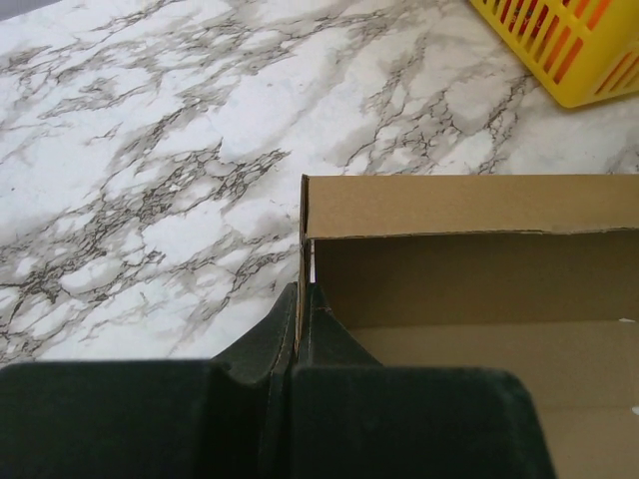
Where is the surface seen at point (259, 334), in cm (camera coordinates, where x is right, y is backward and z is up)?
(-1.5, -9.4, -2.2)

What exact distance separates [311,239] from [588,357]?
0.613ft

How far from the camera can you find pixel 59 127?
32.7 cm

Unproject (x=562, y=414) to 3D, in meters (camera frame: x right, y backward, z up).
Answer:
(0.127, -0.204, -0.090)

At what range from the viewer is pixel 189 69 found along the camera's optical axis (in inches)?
14.17

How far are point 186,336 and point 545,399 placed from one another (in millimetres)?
208

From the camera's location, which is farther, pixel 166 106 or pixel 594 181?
pixel 166 106

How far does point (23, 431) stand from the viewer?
30mm

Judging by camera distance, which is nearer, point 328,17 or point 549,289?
point 549,289

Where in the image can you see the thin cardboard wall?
[301, 239]

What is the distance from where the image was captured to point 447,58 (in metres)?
0.362

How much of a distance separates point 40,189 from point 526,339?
1.162 ft

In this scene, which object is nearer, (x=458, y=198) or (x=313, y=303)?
(x=313, y=303)

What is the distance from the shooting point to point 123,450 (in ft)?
0.095

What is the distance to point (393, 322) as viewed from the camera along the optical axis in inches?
8.61

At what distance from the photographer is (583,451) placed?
197mm

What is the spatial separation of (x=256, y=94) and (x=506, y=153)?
215 millimetres

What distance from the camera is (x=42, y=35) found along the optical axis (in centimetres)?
38.8
